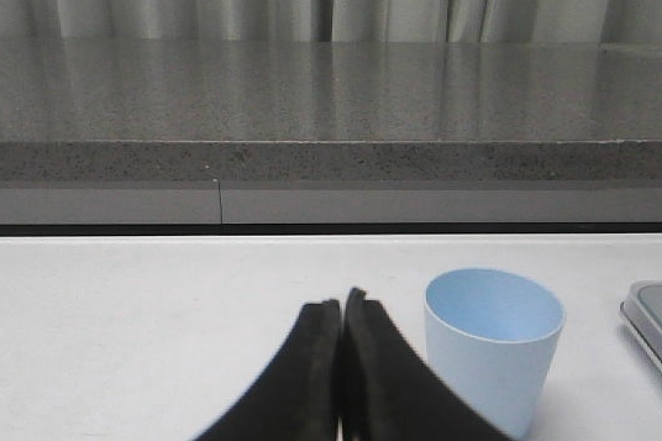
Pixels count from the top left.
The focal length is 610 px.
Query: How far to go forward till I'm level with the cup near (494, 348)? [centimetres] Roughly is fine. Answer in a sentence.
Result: The gripper's remaining advance to be level with the cup near (494, 348) is 17 centimetres.
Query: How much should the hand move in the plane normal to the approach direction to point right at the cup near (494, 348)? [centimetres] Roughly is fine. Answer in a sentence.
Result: The in-plane displacement from the gripper axis to the cup near (494, 348) amounts to 8 centimetres to the right and 11 centimetres down.
